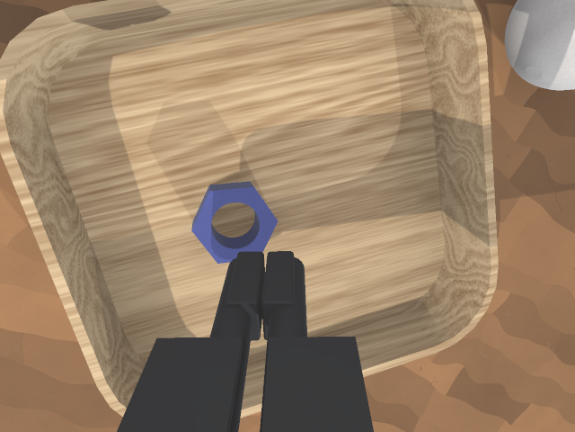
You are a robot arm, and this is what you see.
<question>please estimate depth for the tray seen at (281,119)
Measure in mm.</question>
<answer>172 mm.</answer>
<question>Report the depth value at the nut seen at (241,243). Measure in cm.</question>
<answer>17.0 cm.</answer>
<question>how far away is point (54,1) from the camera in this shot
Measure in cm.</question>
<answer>14.7 cm.</answer>
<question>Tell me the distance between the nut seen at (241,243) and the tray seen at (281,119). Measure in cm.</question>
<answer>5.9 cm.</answer>
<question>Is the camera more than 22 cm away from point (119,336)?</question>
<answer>No.</answer>
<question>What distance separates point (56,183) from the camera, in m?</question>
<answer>0.148 m.</answer>
